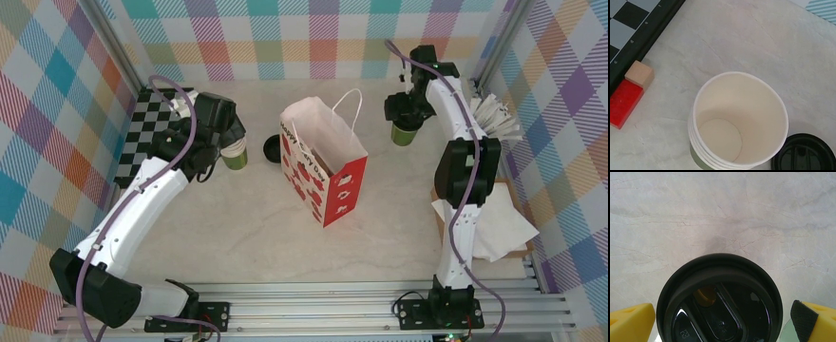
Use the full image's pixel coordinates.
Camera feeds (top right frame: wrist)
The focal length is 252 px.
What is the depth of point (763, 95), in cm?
24.9
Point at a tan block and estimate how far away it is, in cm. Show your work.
Location: (639, 72)
Endpoints: (630, 67), (651, 82)
Span in the image = √((651 − 630)² + (82 − 67)²) = 26 px
Actual span ≈ 3.6 cm
Depth = focal length × actual span ÷ span in the image = 252 × 3.6 ÷ 26 = 34.9 cm
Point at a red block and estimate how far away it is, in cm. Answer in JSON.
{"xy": [621, 104], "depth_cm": 34.6}
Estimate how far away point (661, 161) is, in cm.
34.7
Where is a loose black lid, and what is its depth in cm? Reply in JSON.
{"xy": [804, 165], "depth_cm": 36.3}
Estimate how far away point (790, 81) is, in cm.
43.8
